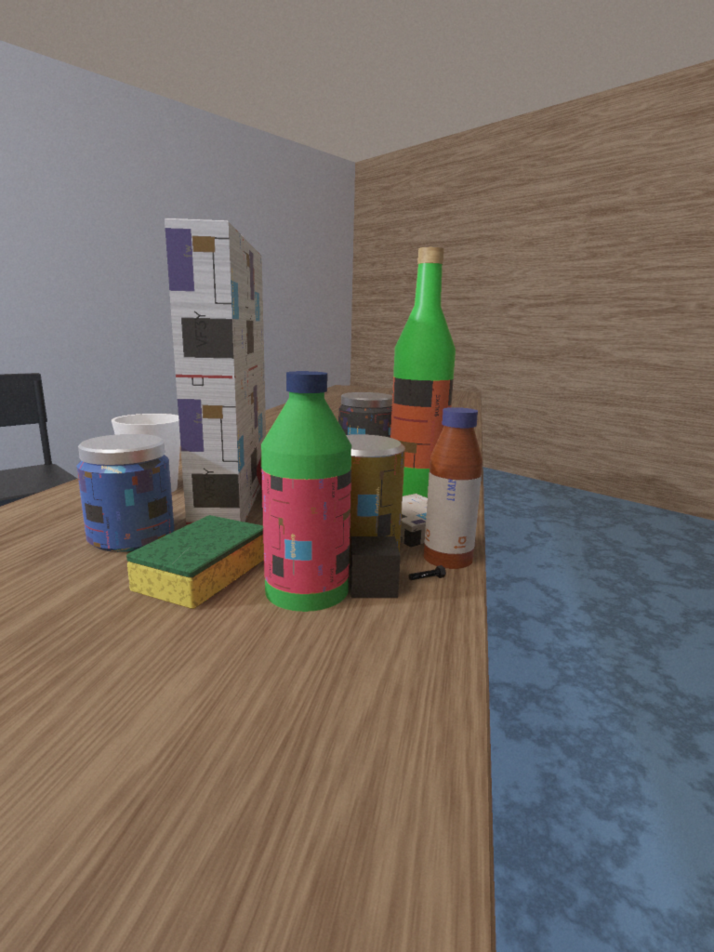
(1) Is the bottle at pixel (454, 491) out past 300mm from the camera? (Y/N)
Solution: Y
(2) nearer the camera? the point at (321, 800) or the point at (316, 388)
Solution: Comparing the point at (321, 800) and the point at (316, 388), the smaller distance from the camera belongs to the point at (321, 800).
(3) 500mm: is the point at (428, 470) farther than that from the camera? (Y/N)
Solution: Y
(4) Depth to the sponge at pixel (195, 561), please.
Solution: The sponge at pixel (195, 561) lies at roughly 389mm from the camera.
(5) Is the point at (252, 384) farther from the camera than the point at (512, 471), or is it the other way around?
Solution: Of the point at (252, 384) and the point at (512, 471), the camera is farther from the point at (512, 471).
